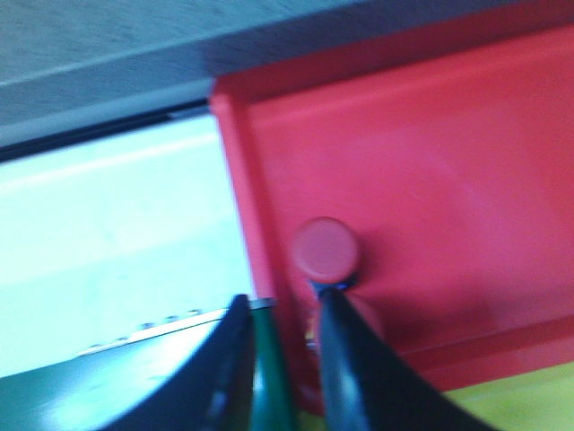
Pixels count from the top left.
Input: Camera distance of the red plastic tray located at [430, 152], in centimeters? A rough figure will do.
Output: 34 centimeters
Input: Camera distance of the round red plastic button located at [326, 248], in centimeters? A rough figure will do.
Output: 24 centimeters
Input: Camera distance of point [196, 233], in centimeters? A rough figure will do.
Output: 33 centimeters
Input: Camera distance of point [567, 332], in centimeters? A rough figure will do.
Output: 27 centimeters
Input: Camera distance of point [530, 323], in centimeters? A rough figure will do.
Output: 29 centimeters
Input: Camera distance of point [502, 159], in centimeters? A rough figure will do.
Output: 33 centimeters
